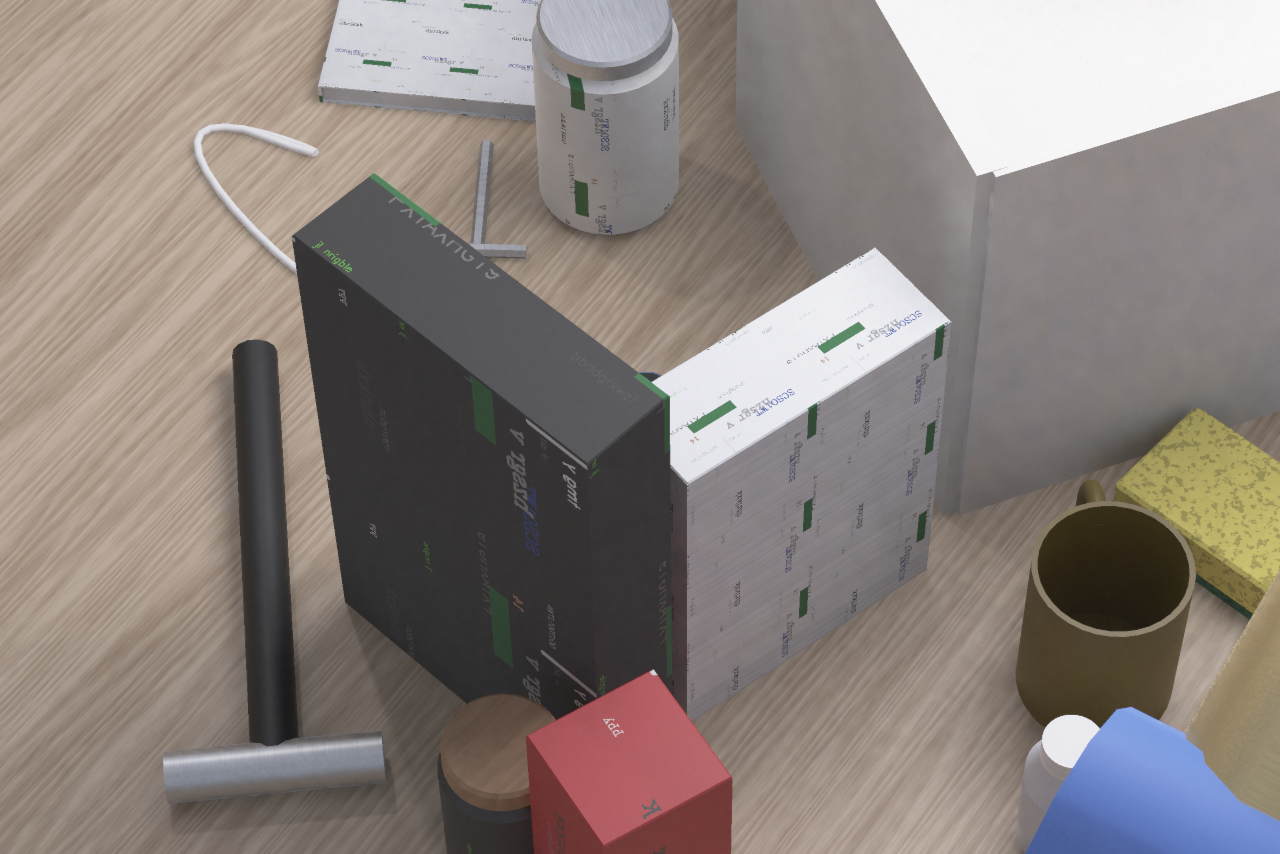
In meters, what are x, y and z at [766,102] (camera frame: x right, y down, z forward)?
(0.071, -0.182, 1.931)

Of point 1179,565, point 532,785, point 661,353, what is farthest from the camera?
point 661,353

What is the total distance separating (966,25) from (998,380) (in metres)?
0.190

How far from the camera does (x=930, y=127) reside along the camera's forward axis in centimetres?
166.4

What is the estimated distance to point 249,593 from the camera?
5.880 ft

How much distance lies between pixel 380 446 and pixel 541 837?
20.3 centimetres

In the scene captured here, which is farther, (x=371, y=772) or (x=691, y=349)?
(x=691, y=349)

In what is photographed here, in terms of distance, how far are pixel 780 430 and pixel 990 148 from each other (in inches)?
6.58

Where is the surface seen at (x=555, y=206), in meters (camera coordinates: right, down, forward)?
(-0.048, -0.125, 1.956)

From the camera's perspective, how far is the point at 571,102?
1871 mm

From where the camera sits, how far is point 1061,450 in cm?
183.1

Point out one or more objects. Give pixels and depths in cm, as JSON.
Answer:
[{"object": "hex key", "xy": [483, 211], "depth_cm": 196.4}]

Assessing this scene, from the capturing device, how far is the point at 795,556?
5.626 ft

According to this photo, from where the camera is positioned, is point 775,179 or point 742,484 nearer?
point 742,484

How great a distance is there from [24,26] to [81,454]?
0.324m

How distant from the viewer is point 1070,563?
1758 millimetres

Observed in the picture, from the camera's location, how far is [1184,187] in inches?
66.26

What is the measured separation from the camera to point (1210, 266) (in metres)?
1.746
